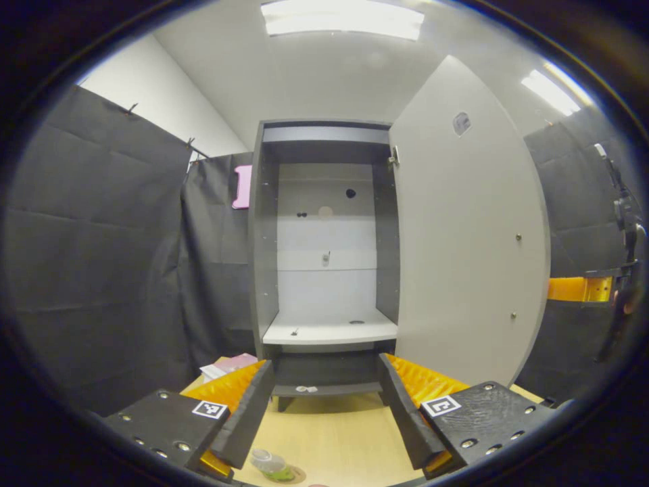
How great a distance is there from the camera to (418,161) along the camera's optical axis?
40.2 cm

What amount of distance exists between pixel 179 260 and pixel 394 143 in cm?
122.8

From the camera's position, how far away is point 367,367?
2.044 ft

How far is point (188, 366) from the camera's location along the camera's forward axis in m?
0.873

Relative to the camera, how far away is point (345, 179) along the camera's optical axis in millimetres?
814

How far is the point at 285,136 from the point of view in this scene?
1.721 feet

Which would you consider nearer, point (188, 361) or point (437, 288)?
point (437, 288)

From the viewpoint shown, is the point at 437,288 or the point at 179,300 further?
the point at 179,300

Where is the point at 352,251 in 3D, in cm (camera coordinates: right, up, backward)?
(10.4, -3.5, -79.3)

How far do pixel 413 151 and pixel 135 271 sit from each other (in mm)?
1231

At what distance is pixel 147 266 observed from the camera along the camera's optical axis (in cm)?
82.2

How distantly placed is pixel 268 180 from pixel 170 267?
846 millimetres

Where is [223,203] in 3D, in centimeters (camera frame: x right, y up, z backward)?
(-60.6, 27.8, -118.1)

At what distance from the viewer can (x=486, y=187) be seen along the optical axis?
0.748 ft

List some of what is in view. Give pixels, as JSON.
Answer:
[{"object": "bottle", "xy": [271, 464]}, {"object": "table", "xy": [332, 439]}]

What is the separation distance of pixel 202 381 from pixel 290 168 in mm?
1058

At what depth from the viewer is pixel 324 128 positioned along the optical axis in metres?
0.532
